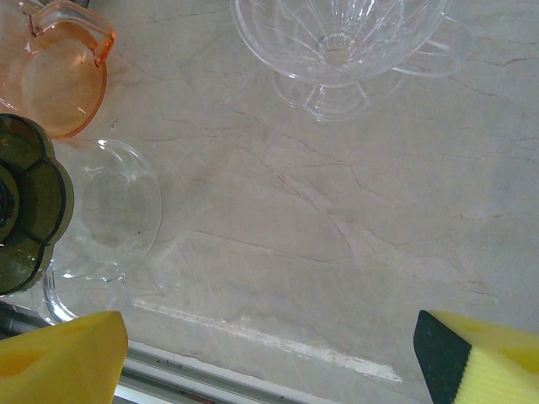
Q1. I'd like to know the width of the curved handle at <442, 55>.
A. 5cm B. 3cm
A1. B. 3cm

Q2. The half-hidden green dripper at <36, 188> and the curved handle at <442, 55>: which is further from the camera?
A. the curved handle B. the half-hidden green dripper
A2. A. the curved handle

Q3. Need the curved handle at <442, 55>'s length. Round it.
A3. 4cm

Q4. Estimate how far the half-hidden green dripper at <36, 188> lies from the curved handle at <442, 55> in the physical scene.
A. 18cm B. 26cm
A4. B. 26cm

